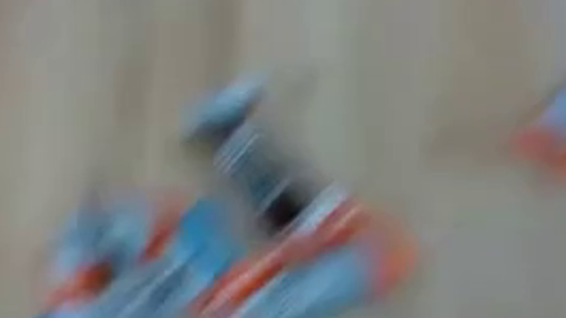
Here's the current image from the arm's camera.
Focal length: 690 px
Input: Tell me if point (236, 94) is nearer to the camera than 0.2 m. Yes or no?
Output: No.
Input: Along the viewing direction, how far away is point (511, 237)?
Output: About 0.326 m.
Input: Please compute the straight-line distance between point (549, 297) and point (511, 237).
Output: About 0.030 m.
